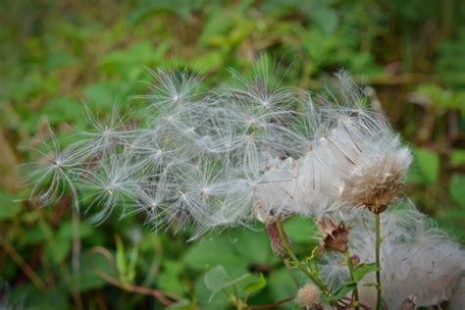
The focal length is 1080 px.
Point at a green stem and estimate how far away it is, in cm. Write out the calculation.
Location: (297, 261)
Edge pixels: (275, 222), (328, 295)
Span in pixels = √((328 − 275)² + (295 − 222)²) = 90 px
Actual span ≈ 3.3 cm
Distance = focal length × actual span / span in pixels = 1080 × 3.3 / 90 = 39.6 cm
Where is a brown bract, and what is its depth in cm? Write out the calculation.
Location: (375, 184)
Edge pixels: (345, 200), (405, 167)
Span in pixels = √((405 − 345)² + (200 − 167)²) = 68 px
Actual span ≈ 2.4 cm
Distance = focal length × actual span / span in pixels = 1080 × 2.4 / 68 = 38.1 cm
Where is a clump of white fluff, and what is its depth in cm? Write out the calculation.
Location: (228, 154)
Edge pixels: (36, 169), (404, 148)
Span in pixels = √((404 − 36)² + (169 − 148)²) = 369 px
Actual span ≈ 14.2 cm
Distance = focal length × actual span / span in pixels = 1080 × 14.2 / 369 = 41.6 cm
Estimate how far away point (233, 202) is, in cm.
40.6
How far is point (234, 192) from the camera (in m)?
0.406
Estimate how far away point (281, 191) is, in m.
0.394
